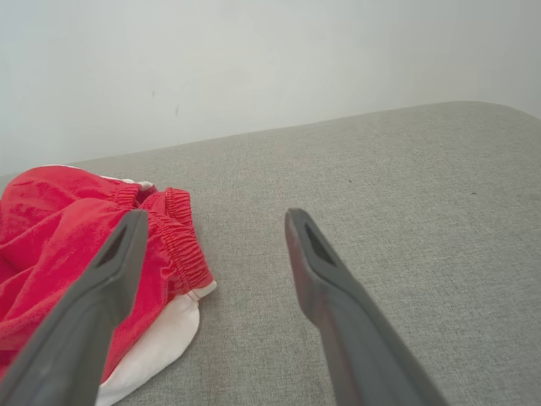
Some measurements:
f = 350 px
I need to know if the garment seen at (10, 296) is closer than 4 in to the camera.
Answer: no
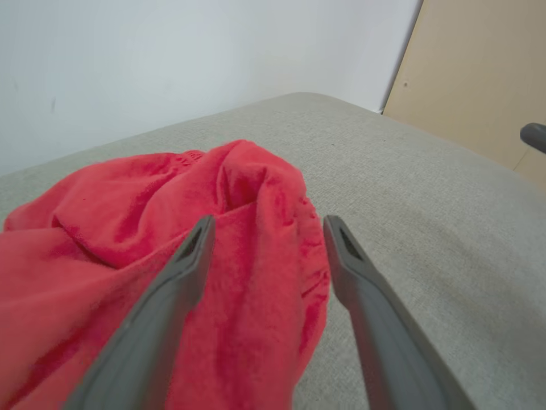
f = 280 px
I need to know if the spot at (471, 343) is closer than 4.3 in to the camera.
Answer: no
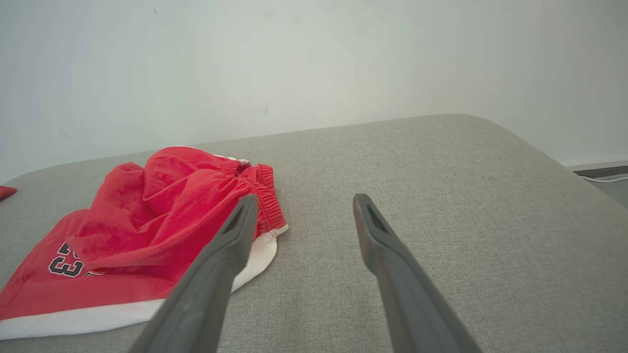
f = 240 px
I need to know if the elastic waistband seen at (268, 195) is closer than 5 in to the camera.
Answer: no
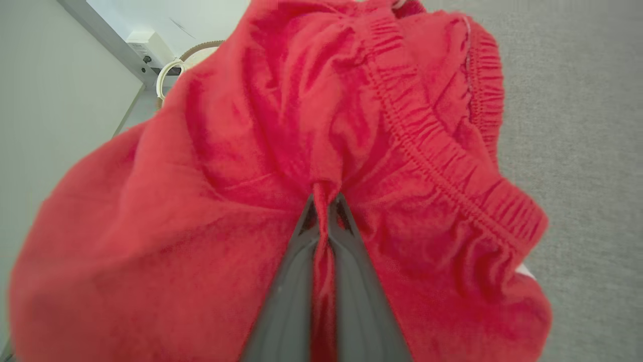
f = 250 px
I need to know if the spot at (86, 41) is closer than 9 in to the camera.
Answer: no
